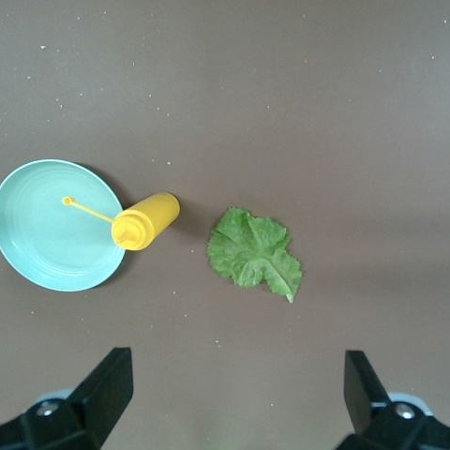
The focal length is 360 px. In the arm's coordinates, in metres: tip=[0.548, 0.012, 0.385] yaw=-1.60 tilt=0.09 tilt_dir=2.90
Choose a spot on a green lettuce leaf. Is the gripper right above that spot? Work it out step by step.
Green lettuce leaf: pixel (247, 253)
Spot straight below the gripper: (260, 213)
Offset right in the picture ~ -0.020 m
Offset up in the picture ~ -0.059 m
Picture right, in the arm's axes = (cos(yaw), sin(yaw)) = (cos(-1.60), sin(-1.60)) = (-0.029, -1.000)
Picture up, in the arm's axes = (-sin(yaw), cos(yaw)) = (1.000, -0.029)
Move = offset right * picture right + offset up * picture up = -0.020 * (-0.029, -1.000) + (-0.059) * (1.000, -0.029) = (-0.058, 0.022) m
Goal = tip + move = (0.548, 0.012) + (-0.058, 0.022) = (0.490, 0.034) m
Length of the move = sqrt((-0.058)**2 + 0.022**2) = 0.062 m
Lined up (within 0.02 m)? 0.062 >= 0.02, so no
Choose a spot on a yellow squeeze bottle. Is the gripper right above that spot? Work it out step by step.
Yellow squeeze bottle: pixel (137, 225)
Spot straight below the gripper: (260, 213)
Offset right in the picture ~ -0.131 m
Offset up in the picture ~ 0.014 m (as if seen from straight overhead; perspective puts the point's pixel below the landing spot)
Picture right, in the arm's axes = (cos(yaw), sin(yaw)) = (cos(-1.60), sin(-1.60)) = (-0.029, -1.000)
Picture up, in the arm's axes = (-sin(yaw), cos(yaw)) = (1.000, -0.029)
Move = offset right * picture right + offset up * picture up = -0.131 * (-0.029, -1.000) + 0.014 * (1.000, -0.029) = (0.018, 0.131) m
Goal = tip + move = (0.548, 0.012) + (0.018, 0.131) = (0.566, 0.143) m
Length of the move = sqrt(0.018**2 + 0.131**2) = 0.132 m
Lined up (within 0.02 m)? 0.132 >= 0.02, so no
